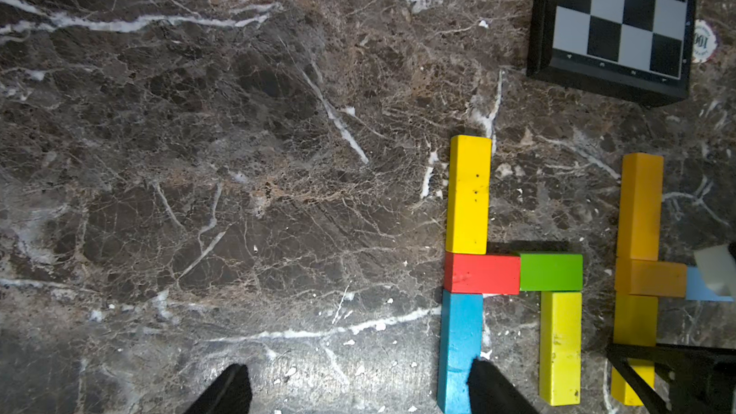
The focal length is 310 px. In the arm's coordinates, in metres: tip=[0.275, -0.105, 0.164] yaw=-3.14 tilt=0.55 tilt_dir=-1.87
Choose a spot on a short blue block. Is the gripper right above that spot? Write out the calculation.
Short blue block: pixel (461, 306)
Going straight down, the gripper lands at: (320, 280)
Gap right in the picture ≈ 0.111 m
Gap up in the picture ≈ -0.021 m
Picture right, in the arm's axes = (cos(yaw), sin(yaw)) = (cos(-3.14), sin(-3.14)) = (-1.000, -0.002)
Picture up, in the arm's axes = (-sin(yaw), cos(yaw)) = (0.002, -1.000)
Move = gap right × picture right + gap up × picture up = 0.111 × (-1.000, -0.002) + (-0.021) × (0.002, -1.000) = (-0.111, 0.021) m
Goal = tip + move = (0.275, -0.105) + (-0.111, 0.021) = (0.164, -0.084) m
Length of the move = √((-0.111)² + 0.021²) = 0.113 m
Lined up (within 0.02 m)? 0.113 ≥ 0.02, so no
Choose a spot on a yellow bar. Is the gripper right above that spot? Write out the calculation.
Yellow bar: pixel (470, 148)
Going straight down, the gripper lands at: (320, 280)
Gap right in the picture ≈ 0.120 m
Gap up in the picture ≈ 0.099 m
Picture right, in the arm's axes = (cos(yaw), sin(yaw)) = (cos(-3.14), sin(-3.14)) = (-1.000, -0.002)
Picture up, in the arm's axes = (-sin(yaw), cos(yaw)) = (0.002, -1.000)
Move = gap right × picture right + gap up × picture up = 0.120 × (-1.000, -0.002) + 0.099 × (0.002, -1.000) = (-0.120, -0.099) m
Goal = tip + move = (0.275, -0.105) + (-0.120, -0.099) = (0.155, -0.204) m
Length of the move = √((-0.120)² + (-0.099)²) = 0.156 m
Lined up (within 0.02 m)? 0.156 ≥ 0.02, so no
